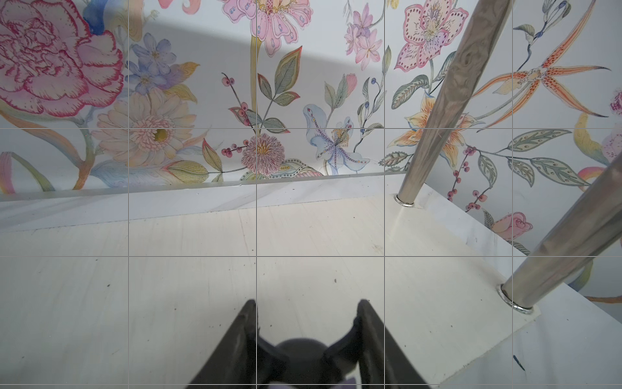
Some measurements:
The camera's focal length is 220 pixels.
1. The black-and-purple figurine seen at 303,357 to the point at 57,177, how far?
A straight line from the black-and-purple figurine seen at 303,357 to the point at 57,177 would be 0.452 m long.
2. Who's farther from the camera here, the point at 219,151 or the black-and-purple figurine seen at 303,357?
Given the point at 219,151 and the black-and-purple figurine seen at 303,357, the farther one from the lens is the point at 219,151.
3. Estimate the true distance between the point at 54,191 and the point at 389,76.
Measured in 3D, the distance from the point at 54,191 to the point at 389,76 is 0.637 m.
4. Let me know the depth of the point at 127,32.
The distance from the camera to the point at 127,32 is 0.288 m.
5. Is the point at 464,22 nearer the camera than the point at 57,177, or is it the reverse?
In the depth comparison of the point at 464,22 and the point at 57,177, the closer one is the point at 57,177.
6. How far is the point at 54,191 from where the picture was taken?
The point at 54,191 sits 0.331 m from the camera.
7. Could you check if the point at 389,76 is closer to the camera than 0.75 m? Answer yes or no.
Yes
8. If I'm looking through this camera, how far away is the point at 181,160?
In this image, the depth of the point at 181,160 is roughly 0.391 m.
